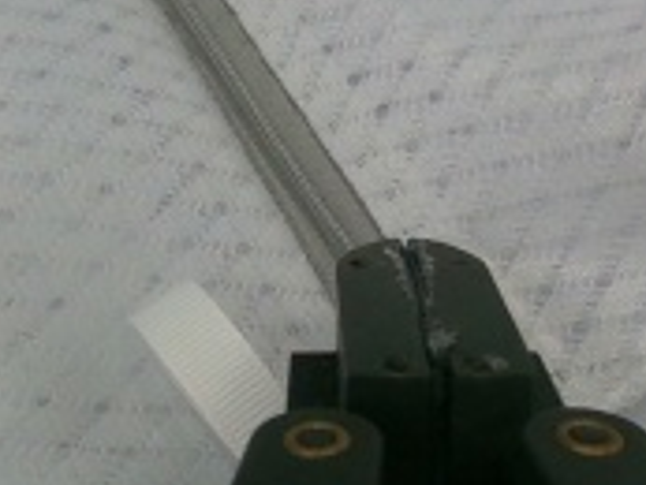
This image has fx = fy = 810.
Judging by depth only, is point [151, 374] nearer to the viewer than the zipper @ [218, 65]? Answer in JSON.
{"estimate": true}
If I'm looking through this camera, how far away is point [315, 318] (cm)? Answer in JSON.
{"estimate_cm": 10.1}
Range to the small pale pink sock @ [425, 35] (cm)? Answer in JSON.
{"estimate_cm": null}
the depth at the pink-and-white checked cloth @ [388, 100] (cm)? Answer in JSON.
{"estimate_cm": null}
